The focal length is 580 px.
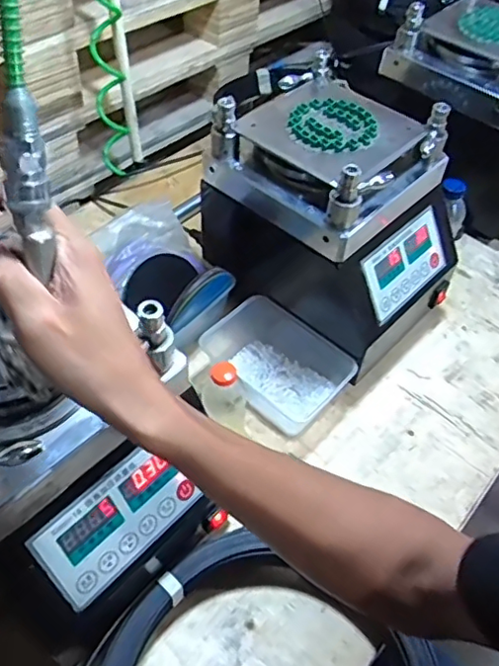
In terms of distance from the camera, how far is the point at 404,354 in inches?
32.22

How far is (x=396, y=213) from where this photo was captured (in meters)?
0.775

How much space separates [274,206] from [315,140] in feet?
0.287

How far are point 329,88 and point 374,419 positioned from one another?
1.421 feet

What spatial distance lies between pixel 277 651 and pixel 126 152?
87.5 cm

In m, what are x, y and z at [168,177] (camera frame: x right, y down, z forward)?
(-0.146, -0.281, 1.046)

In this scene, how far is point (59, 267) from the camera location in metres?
0.308

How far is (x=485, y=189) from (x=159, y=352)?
2.266 ft

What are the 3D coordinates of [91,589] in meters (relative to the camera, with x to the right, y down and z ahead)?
(-0.131, 0.212, 0.487)

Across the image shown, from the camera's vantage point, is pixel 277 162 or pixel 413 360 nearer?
pixel 277 162

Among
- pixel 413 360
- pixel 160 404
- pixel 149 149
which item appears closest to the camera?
pixel 160 404

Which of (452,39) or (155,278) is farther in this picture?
(452,39)

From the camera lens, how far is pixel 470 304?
89.5 centimetres

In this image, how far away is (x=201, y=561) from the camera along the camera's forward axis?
1.887 feet

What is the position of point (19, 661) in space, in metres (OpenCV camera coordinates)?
(-0.211, 0.300, 0.540)

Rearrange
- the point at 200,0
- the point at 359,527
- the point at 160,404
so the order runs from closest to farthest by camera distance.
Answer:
1. the point at 160,404
2. the point at 359,527
3. the point at 200,0

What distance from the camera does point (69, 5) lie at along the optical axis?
87.6 cm

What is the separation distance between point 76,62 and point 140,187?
22.0 centimetres

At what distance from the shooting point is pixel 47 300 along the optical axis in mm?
299

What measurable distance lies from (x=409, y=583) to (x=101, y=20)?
0.930 meters

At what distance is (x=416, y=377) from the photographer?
0.801 meters

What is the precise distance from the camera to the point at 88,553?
48.5cm

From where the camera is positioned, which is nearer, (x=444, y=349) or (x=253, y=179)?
(x=253, y=179)
